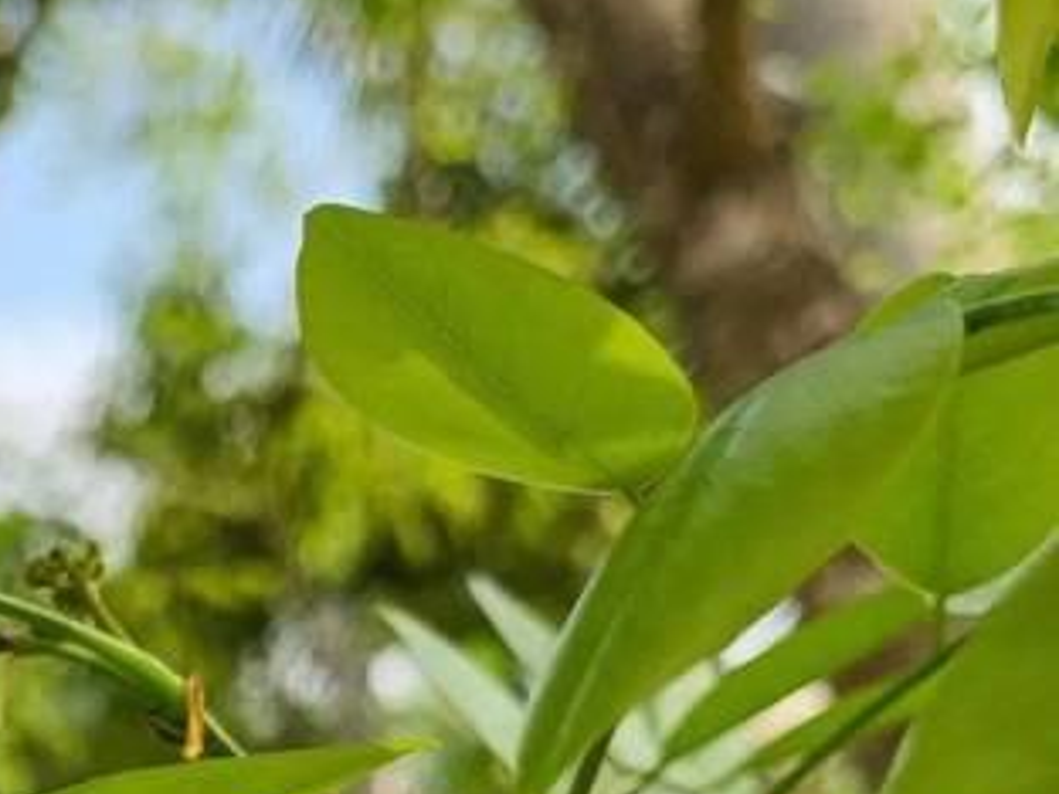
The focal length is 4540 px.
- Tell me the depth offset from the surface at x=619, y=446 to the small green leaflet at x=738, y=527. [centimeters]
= -6.4
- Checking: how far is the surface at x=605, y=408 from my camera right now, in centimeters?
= 37.8
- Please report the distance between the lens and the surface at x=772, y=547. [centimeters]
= 31.4
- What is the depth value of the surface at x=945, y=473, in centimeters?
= 41.2
